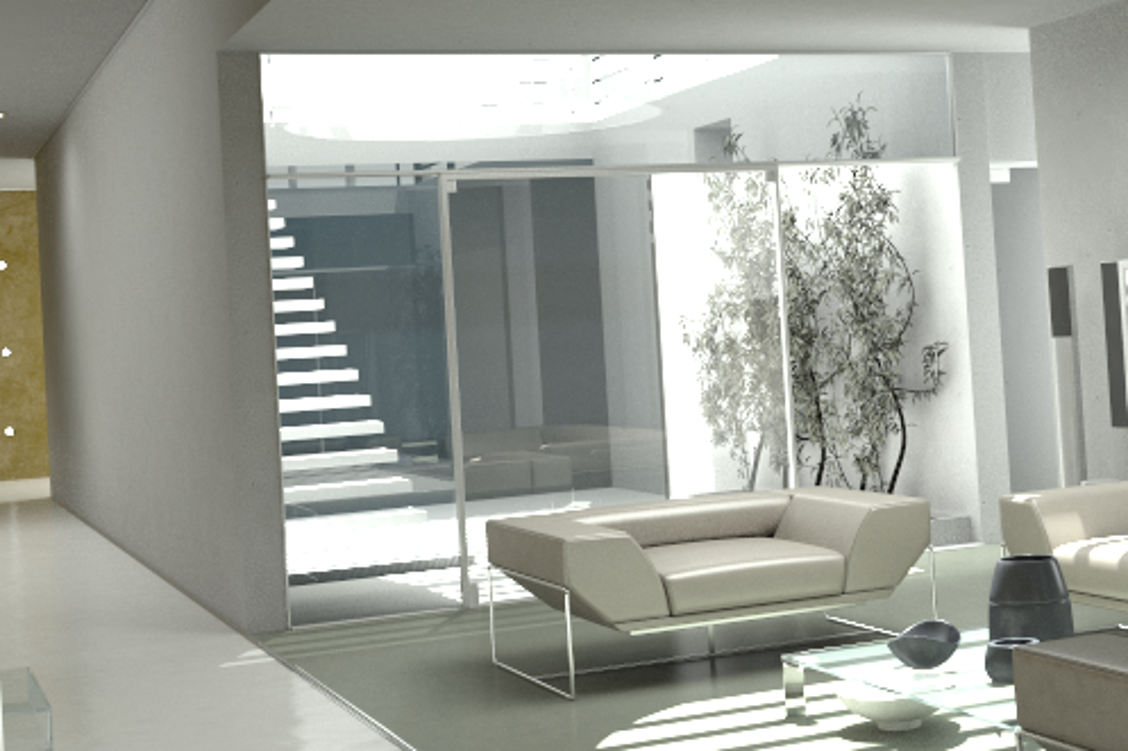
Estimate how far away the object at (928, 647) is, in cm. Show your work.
Edge pixels: (887, 643), (959, 643)
Real size ≈ 22.2 cm
Apparent size = 959 − 887 = 72 px
Focal length ≈ 2010 px
Distance = focal length × real size / apparent size = 2010 × 22.2 / 72 = 619.8 cm
